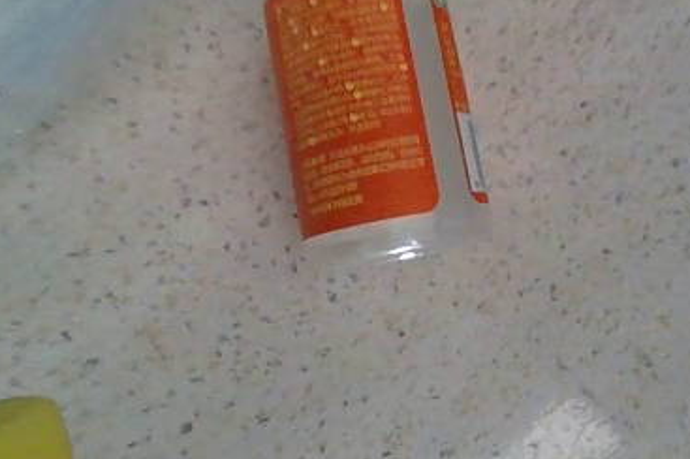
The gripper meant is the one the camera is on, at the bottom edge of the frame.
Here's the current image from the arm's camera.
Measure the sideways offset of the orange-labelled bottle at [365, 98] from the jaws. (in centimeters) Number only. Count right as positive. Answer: -1.4
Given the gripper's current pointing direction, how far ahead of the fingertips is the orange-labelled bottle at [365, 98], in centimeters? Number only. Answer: 12.2
